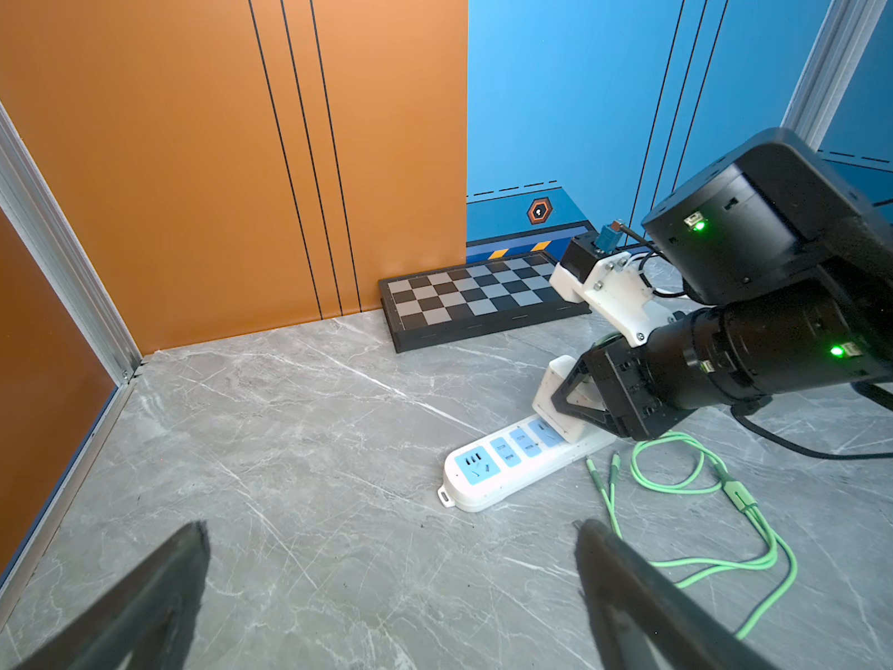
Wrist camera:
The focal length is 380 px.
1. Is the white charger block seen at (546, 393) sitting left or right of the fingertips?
That's right.
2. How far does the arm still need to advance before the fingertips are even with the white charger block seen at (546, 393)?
Approx. 242 mm.
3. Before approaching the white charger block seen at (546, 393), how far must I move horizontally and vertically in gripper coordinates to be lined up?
Go 151 mm to the right and 133 mm down.
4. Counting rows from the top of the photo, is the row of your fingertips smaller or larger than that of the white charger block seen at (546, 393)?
The row number is larger for the fingertips.
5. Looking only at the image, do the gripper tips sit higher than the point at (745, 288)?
No.
